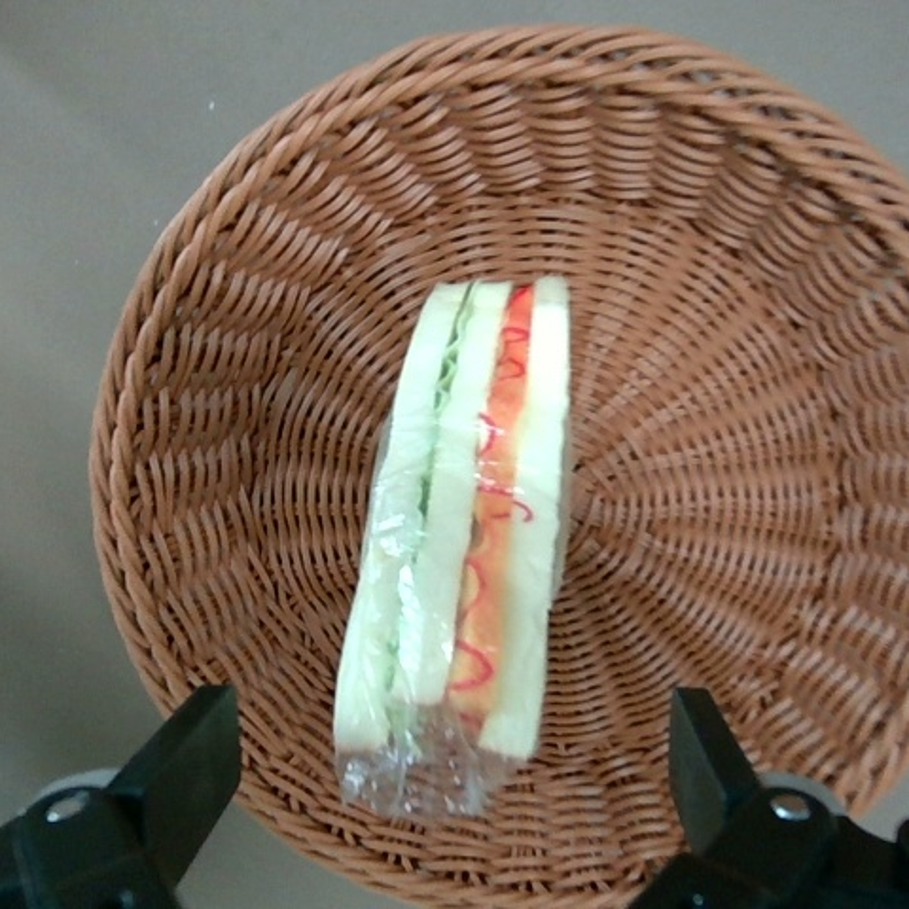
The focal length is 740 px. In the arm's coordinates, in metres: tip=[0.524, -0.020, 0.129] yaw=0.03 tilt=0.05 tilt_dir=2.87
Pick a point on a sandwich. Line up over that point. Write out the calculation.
Sandwich: pixel (463, 552)
Spot straight below the gripper: (462, 689)
Gap right in the image ≈ -0.001 m
Gap up in the image ≈ 0.027 m
Image right, in the arm's axes = (cos(yaw), sin(yaw)) = (cos(0.03), sin(0.03)) = (1.000, 0.030)
Image up, in the arm's axes = (-sin(yaw), cos(yaw)) = (-0.030, 1.000)
Move = gap right × image right + gap up × image up = -0.001 × (1.000, 0.030) + 0.027 × (-0.030, 1.000) = (-0.002, 0.027) m
Goal = tip + move = (0.524, -0.020) + (-0.002, 0.027) = (0.522, 0.007) m
Distance to move = √((-0.002)² + 0.027²) = 0.027 m
Lined up before the move (within 0.02 m)? 0.027 ≥ 0.02, so no
